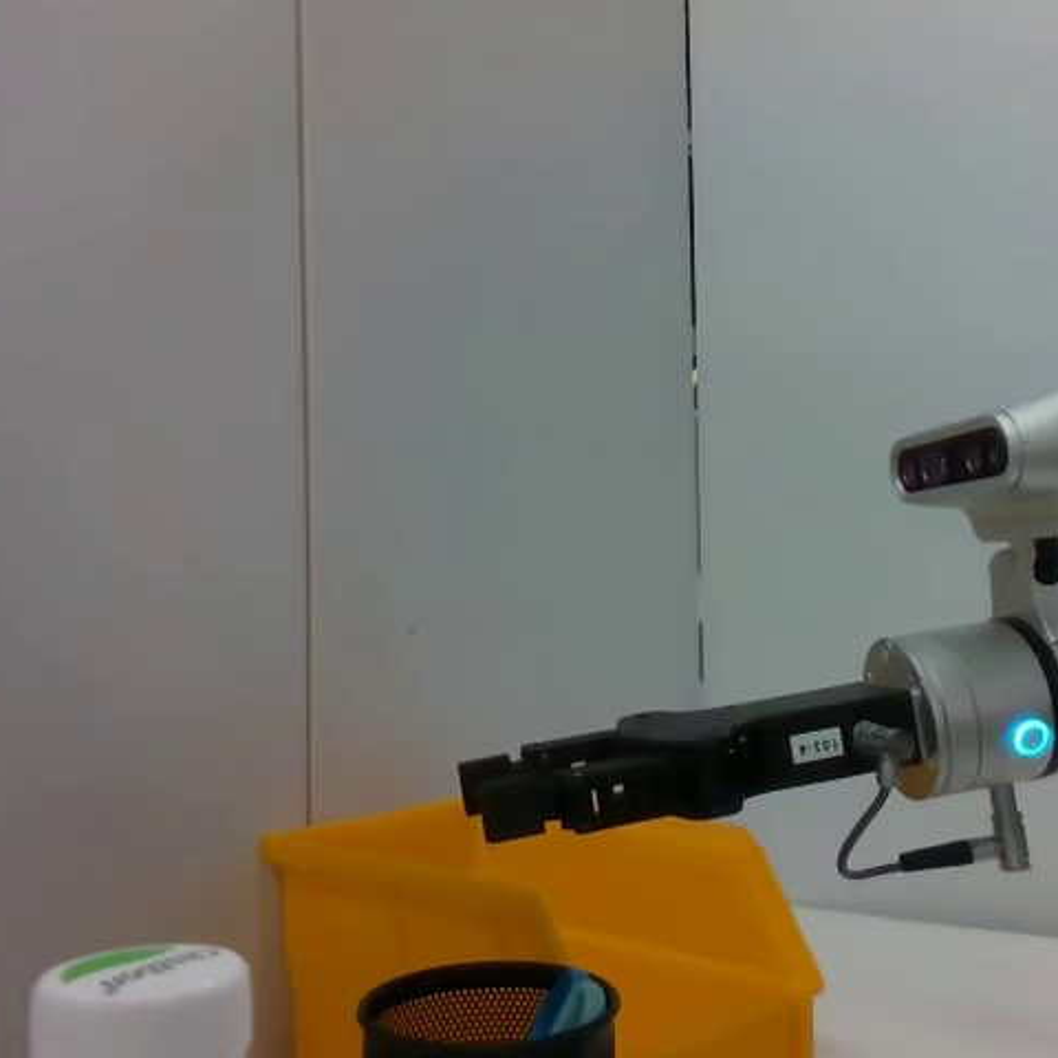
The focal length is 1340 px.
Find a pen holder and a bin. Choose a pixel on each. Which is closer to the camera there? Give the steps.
Pen holder: at (486, 1019), depth ≈ 46.3 cm
Bin: at (739, 924), depth ≈ 59.7 cm
Comparison: 46.3 < 59.7
Answer: pen holder
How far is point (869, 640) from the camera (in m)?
0.941
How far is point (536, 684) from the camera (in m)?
0.817
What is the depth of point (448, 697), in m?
0.743
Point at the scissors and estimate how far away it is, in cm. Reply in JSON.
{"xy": [567, 1006], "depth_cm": 44.5}
